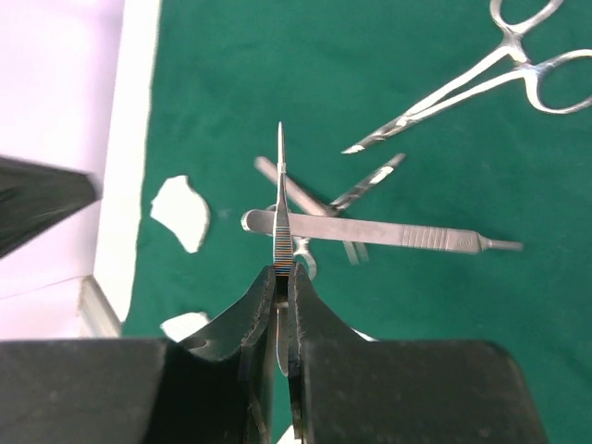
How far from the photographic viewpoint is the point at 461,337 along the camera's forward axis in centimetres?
18.9

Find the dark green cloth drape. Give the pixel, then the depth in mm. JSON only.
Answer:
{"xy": [231, 83], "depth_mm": 293}

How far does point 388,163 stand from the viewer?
20.7 centimetres

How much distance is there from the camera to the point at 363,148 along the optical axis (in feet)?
0.710

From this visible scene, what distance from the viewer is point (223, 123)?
12.08 inches

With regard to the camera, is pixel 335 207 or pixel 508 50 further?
pixel 335 207

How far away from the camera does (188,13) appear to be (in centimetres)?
32.1

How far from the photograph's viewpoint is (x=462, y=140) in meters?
0.177

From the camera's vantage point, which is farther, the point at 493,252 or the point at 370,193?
the point at 370,193

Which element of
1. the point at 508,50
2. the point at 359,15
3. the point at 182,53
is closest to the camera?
the point at 508,50

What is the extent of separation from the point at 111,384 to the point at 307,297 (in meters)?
0.075

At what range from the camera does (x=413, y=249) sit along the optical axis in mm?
202

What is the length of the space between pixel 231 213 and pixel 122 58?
26.0 centimetres

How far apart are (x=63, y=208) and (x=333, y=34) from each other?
18.2cm

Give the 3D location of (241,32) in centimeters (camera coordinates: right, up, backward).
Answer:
(-4.3, 14.7, -27.7)

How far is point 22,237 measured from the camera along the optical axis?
0.173 metres

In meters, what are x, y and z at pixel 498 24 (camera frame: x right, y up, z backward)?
(0.089, 0.089, -0.161)

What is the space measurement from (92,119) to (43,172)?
0.341m
